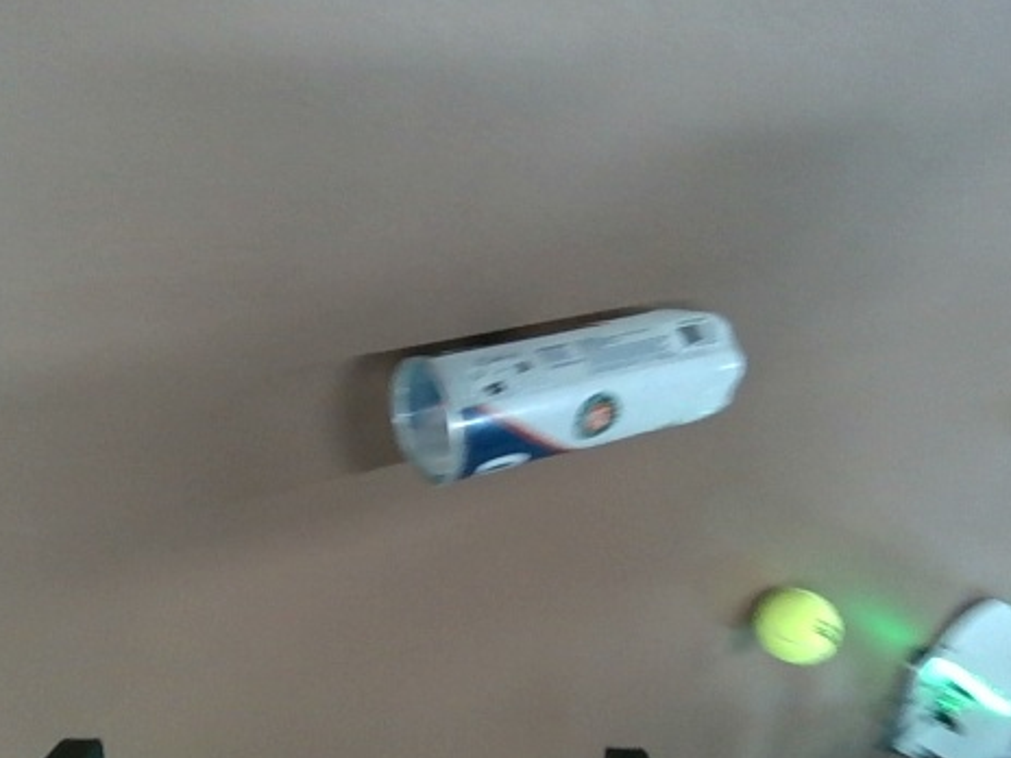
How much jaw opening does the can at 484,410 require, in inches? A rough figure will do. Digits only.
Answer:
3
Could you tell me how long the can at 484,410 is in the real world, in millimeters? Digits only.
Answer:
224
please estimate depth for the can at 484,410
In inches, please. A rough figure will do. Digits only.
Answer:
18
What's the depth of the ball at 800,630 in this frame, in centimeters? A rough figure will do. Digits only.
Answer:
75
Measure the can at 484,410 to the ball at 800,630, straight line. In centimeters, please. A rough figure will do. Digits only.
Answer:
46
